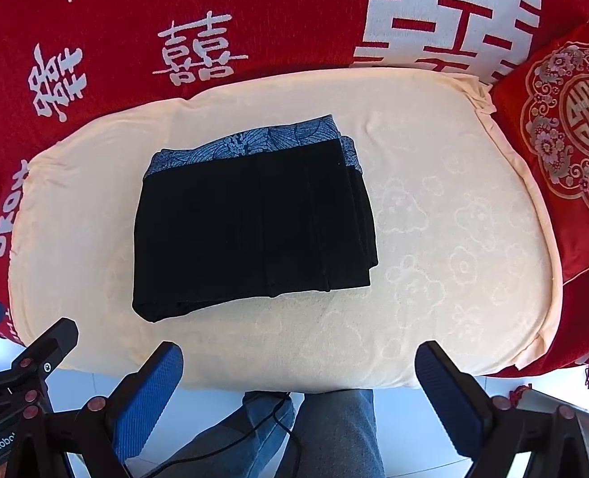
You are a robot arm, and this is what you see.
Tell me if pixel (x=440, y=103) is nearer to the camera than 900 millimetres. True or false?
true

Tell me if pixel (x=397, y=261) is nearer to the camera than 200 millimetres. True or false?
false

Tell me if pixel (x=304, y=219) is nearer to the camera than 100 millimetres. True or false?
false

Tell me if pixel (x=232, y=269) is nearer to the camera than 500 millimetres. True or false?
true

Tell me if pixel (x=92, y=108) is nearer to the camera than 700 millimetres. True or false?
true

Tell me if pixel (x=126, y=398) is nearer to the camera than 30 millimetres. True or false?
false

